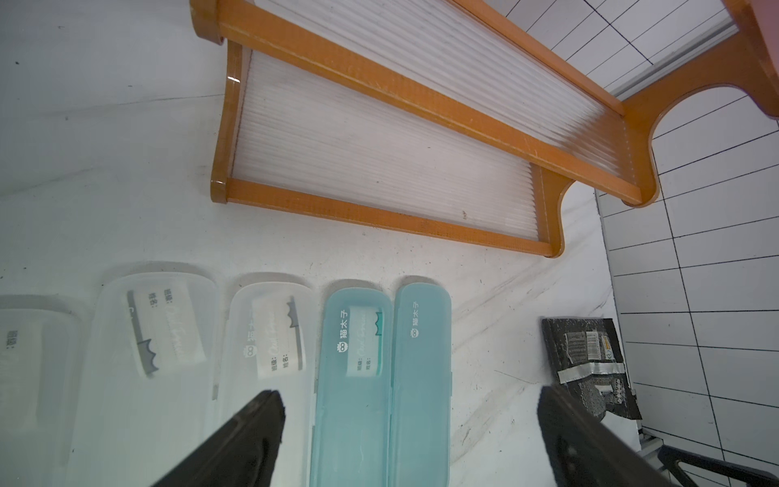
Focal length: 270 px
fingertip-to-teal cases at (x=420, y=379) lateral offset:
2.5 cm right
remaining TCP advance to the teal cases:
15.2 cm
